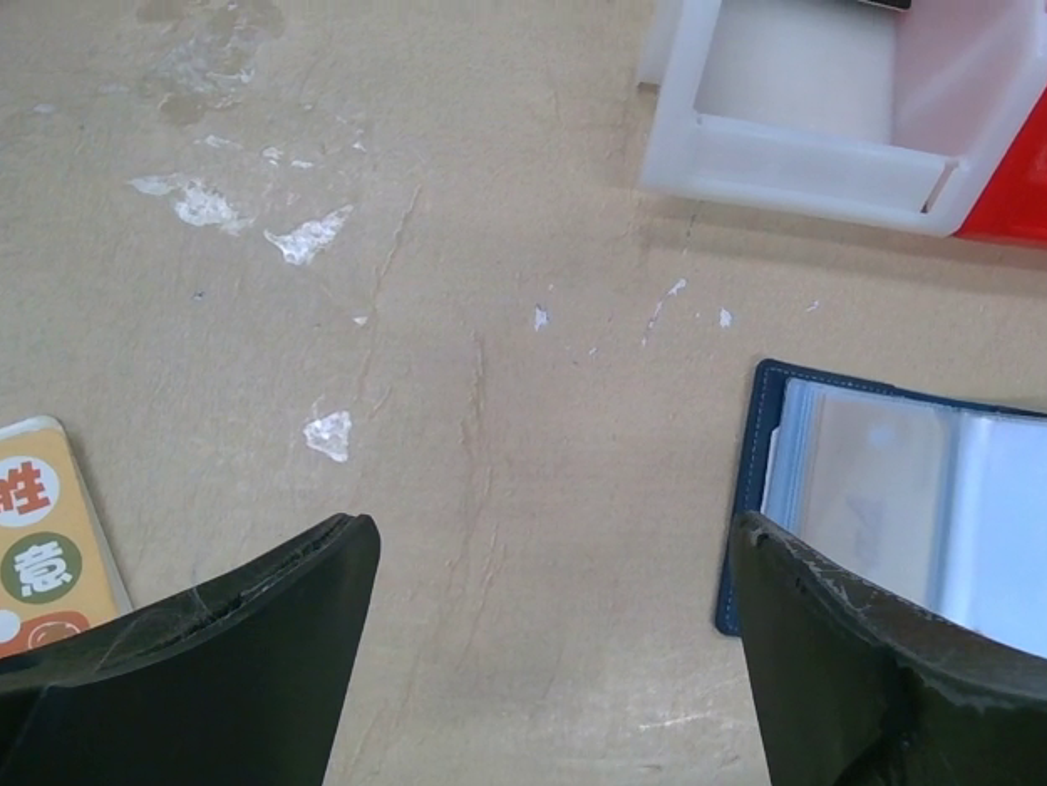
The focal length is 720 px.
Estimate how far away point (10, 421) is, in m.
0.234
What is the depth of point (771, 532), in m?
0.127
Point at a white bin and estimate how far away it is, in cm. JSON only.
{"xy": [845, 108], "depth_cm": 29.0}
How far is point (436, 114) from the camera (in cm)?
26.5
